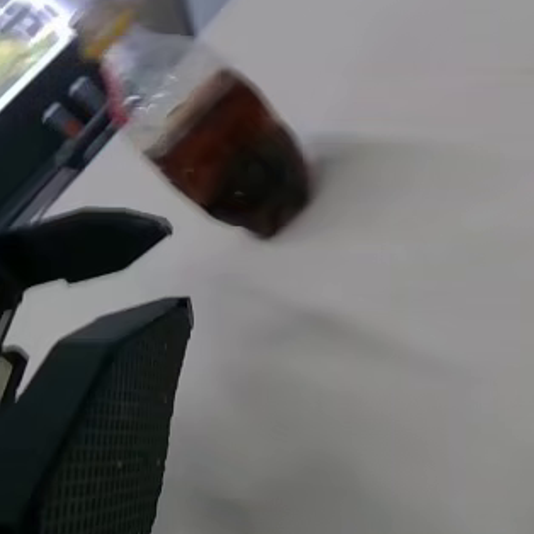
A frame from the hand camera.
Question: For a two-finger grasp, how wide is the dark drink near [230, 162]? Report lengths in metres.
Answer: 0.064 m

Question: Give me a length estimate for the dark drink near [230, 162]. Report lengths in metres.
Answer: 0.151 m

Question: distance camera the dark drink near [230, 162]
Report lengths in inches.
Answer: 14.2 in

